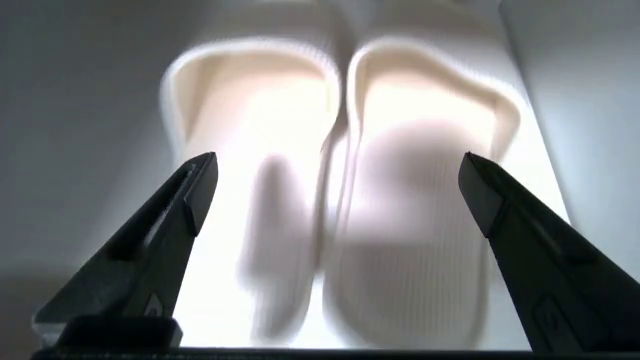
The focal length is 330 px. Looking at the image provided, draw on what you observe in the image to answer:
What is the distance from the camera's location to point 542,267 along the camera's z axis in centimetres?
8.1

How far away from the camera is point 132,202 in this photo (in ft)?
0.60

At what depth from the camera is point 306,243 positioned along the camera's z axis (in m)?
0.15

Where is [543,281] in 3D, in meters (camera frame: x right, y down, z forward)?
(0.056, 0.026, 0.081)

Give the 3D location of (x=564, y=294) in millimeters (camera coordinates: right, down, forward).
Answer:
(56, 26, 74)

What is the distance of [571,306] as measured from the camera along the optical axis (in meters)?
0.07

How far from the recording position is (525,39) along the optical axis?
206 mm

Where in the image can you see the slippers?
[400, 221]

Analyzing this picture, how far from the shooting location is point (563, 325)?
75mm

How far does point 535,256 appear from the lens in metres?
0.08

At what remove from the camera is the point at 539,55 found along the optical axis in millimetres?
196
